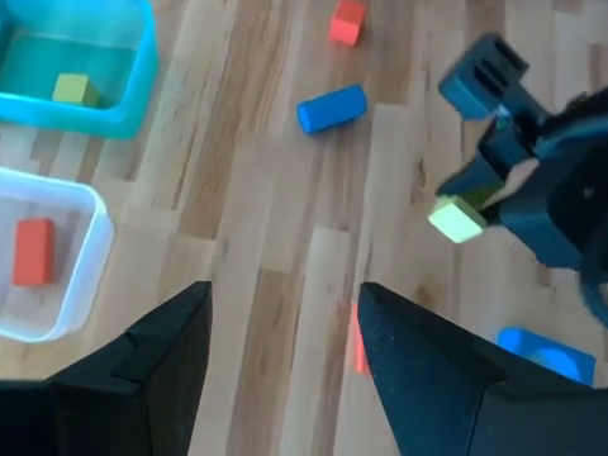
> Looking at this image, which object is farther from the gripper's fingertips: the blue cylinder or the orange cube at (337, 36)?
(1) the blue cylinder (2) the orange cube
(2)
> For avoiding the orange block at (33, 265), which lateral direction is correct for the gripper?
(1) left (2) right
(2)
> To reach the orange block at (33, 265) in this image, which way should the blue cylinder go vertically?
(1) up (2) down
(2)
